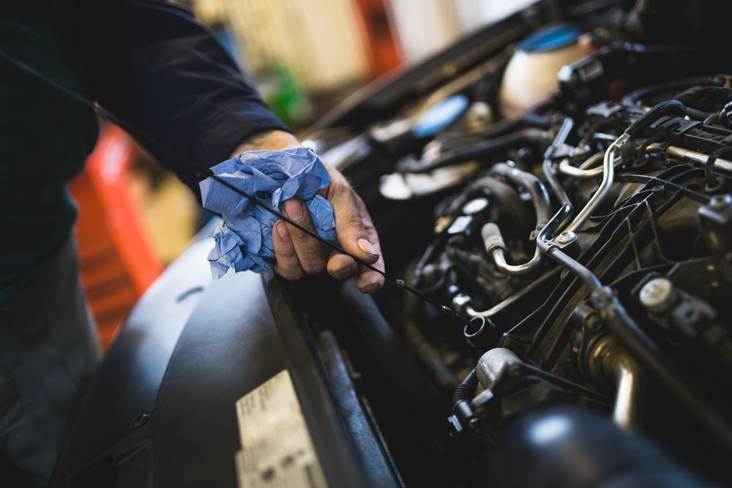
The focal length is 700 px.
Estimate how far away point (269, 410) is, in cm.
55.0
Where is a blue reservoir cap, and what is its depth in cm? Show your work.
Location: (550, 39)
Endpoints: (518, 47), (579, 30)
Span in the image = sqrt((579 - 518)^2 + (47 - 30)^2) = 63 px
Real span ≈ 8.8 cm
Depth = focal length * real span / span in the image = 700 * 8.8 / 63 = 97.8 cm
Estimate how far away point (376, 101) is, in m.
1.19
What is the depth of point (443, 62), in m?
1.20
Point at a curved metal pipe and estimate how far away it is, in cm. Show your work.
Location: (539, 212)
Endpoints: (517, 275), (526, 173)
Span in the image = sqrt((526 - 517)^2 + (275 - 173)^2) = 102 px
Real span ≈ 9.9 cm
Depth = focal length * real span / span in the image = 700 * 9.9 / 102 = 67.9 cm
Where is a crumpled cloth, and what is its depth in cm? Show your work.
Location: (269, 191)
Endpoints: (208, 258), (316, 156)
Span in the image = sqrt((316 - 208)^2 + (258 - 156)^2) = 149 px
Real span ≈ 14.0 cm
Depth = focal length * real span / span in the image = 700 * 14.0 / 149 = 65.8 cm
